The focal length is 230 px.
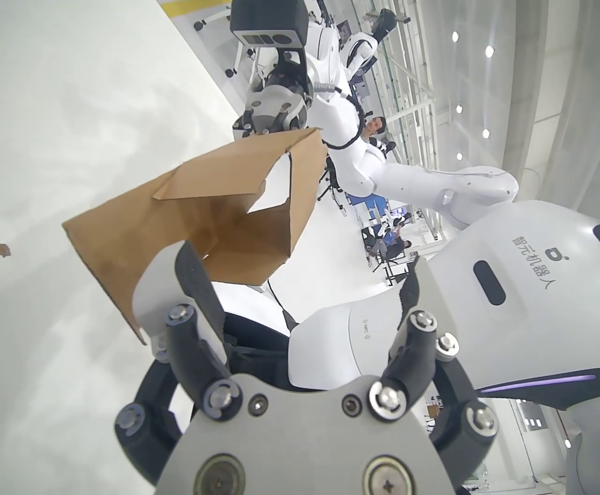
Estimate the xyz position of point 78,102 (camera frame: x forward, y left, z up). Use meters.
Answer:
(0.249, 0.277, 0.177)

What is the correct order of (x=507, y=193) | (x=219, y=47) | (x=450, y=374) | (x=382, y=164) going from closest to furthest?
(x=450, y=374), (x=507, y=193), (x=382, y=164), (x=219, y=47)

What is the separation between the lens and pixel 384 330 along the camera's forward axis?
0.412m

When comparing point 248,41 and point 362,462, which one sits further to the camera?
point 248,41

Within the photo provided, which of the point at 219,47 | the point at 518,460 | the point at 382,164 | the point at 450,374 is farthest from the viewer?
the point at 518,460

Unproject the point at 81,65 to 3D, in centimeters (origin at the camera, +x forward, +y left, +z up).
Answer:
(25.9, 29.2, 23.7)

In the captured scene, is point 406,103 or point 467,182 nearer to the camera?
point 467,182

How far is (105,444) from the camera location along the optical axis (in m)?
0.187

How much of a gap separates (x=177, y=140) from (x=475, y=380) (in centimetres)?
60.1

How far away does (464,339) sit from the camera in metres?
0.306

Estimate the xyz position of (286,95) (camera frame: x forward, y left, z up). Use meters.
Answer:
(0.269, 0.023, 0.187)

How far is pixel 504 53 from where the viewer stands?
3468 millimetres

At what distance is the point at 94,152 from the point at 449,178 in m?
0.592

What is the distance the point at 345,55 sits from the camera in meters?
2.110

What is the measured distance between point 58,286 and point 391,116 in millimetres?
6366

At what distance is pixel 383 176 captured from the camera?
0.510 meters

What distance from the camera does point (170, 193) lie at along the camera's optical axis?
12.3 centimetres

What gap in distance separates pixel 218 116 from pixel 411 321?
2.004ft

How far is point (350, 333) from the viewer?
1.474 feet

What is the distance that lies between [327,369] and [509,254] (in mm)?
364

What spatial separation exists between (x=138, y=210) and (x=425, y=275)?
0.498 ft

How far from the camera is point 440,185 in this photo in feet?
1.531

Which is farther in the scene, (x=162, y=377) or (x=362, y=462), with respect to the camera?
(x=162, y=377)
